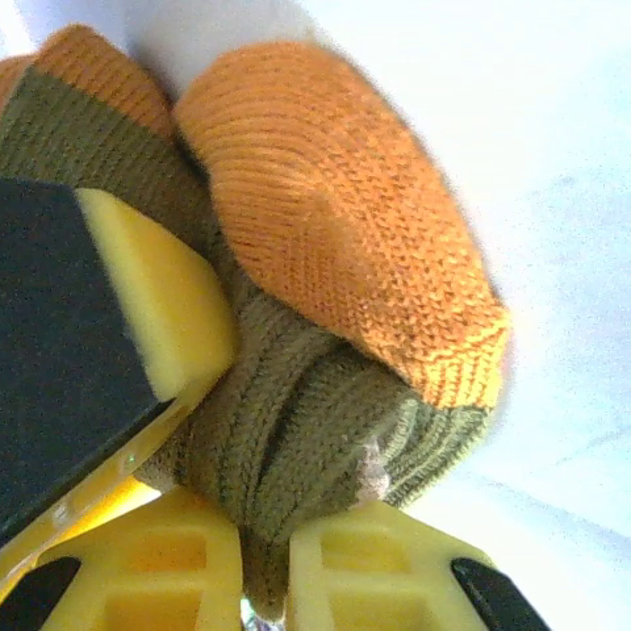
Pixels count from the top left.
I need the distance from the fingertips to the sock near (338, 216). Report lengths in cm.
5.4 cm

